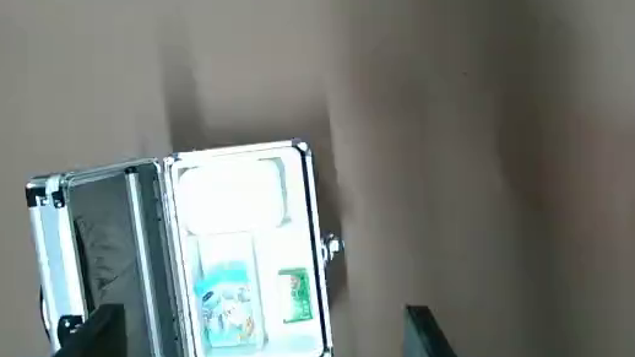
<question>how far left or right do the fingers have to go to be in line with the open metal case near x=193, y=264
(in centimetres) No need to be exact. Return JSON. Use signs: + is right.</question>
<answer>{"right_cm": -11}</answer>
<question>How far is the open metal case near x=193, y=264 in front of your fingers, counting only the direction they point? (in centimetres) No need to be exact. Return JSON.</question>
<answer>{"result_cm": 38}</answer>
